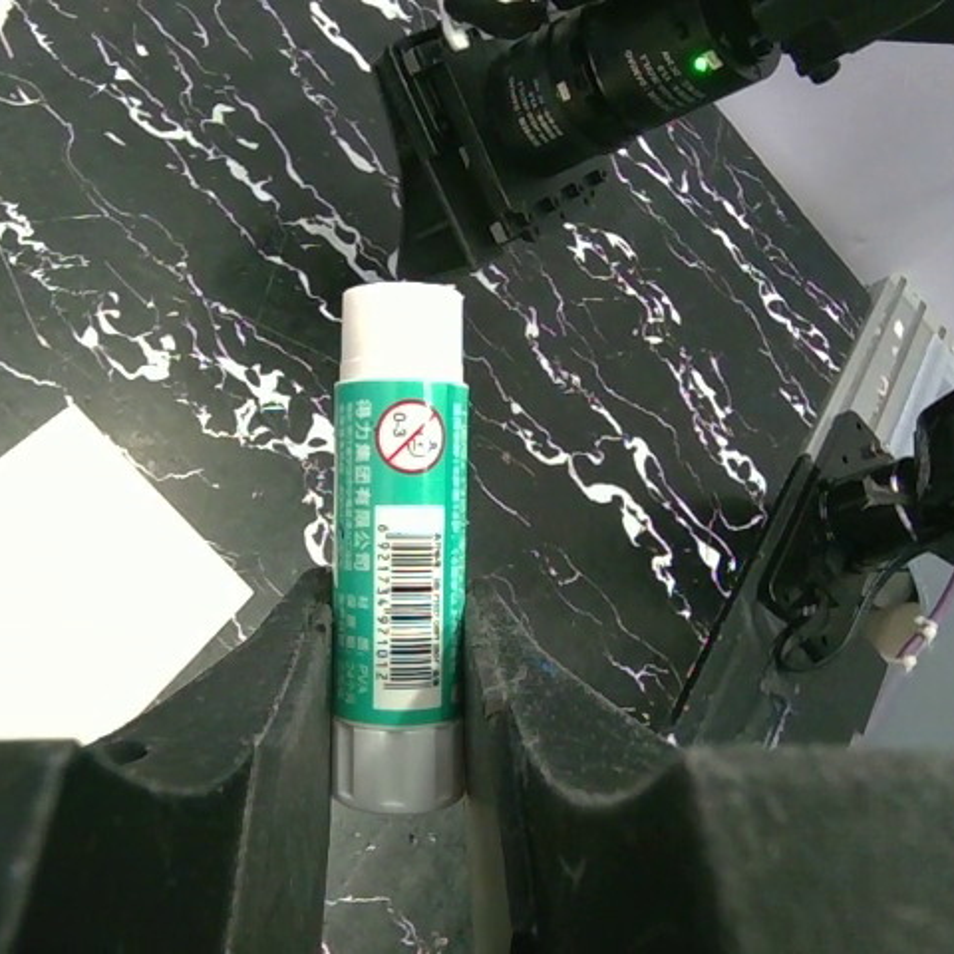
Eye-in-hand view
Estimate the white cap at (400, 317)'s real width, not how big it looks in the image. Answer in a sentence. A gripper closing on the white cap at (400, 317) needs an opening of about 1.7 centimeters.
What's the overall length of the glue stick at (400, 392)? Answer in a sentence. The longest side of the glue stick at (400, 392) is approximately 7.3 centimeters.
the glue stick at (400, 392) how wide
Answer in a sentence. The true width of the glue stick at (400, 392) is 1.8 centimeters.
